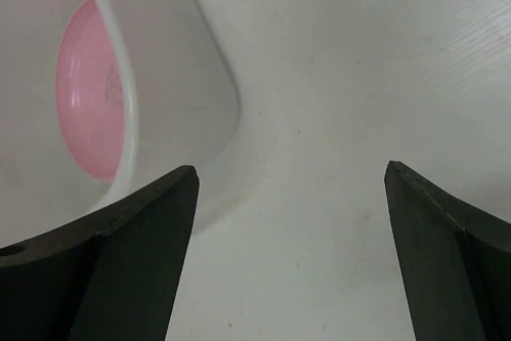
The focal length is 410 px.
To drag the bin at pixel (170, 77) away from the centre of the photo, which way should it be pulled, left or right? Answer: left
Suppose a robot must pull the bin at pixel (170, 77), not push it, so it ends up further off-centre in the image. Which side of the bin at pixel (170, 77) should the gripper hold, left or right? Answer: left
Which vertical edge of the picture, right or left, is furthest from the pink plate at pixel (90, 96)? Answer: right
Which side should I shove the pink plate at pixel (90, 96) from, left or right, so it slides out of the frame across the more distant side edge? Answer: left
